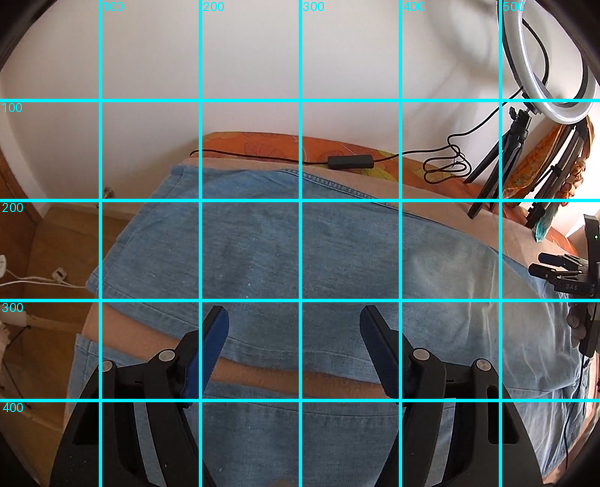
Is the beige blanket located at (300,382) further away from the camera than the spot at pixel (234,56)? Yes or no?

No

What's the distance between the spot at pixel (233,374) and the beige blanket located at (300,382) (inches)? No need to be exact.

2 inches

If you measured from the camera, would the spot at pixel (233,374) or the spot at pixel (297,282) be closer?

The spot at pixel (233,374)

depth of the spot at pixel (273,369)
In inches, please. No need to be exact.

7 inches

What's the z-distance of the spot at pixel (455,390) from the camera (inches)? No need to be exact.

2 inches

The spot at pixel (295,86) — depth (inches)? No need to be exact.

12 inches

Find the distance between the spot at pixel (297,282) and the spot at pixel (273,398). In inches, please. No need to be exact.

4 inches

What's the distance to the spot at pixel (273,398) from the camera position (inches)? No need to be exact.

6 inches

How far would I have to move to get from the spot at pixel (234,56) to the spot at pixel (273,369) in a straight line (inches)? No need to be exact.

17 inches

